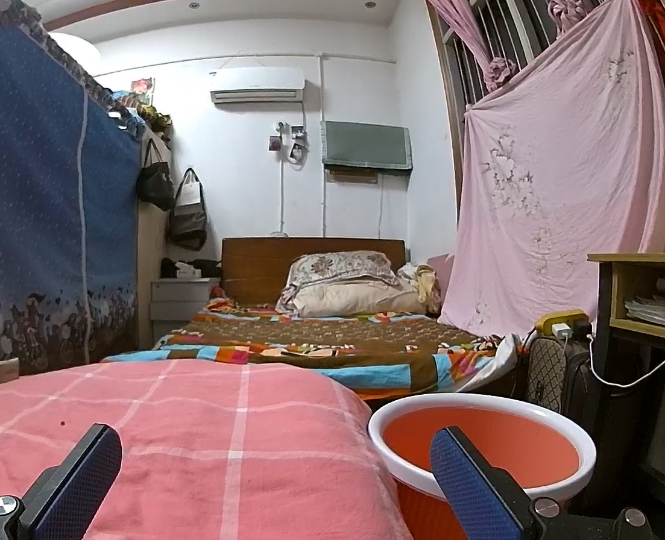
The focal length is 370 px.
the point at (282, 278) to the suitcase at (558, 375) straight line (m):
2.16
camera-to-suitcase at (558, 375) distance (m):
0.77
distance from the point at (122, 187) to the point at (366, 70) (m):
2.35
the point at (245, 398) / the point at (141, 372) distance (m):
0.18
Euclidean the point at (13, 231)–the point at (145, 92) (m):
2.46
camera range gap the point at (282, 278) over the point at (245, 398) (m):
2.36
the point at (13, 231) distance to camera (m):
0.82
